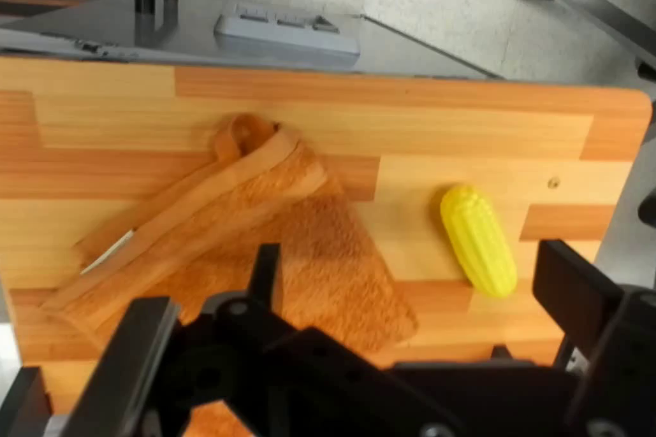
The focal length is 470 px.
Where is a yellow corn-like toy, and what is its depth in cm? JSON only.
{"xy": [468, 214], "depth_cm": 28.9}
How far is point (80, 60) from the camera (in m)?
0.234
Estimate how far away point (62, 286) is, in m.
0.290
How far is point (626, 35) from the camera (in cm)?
81.3
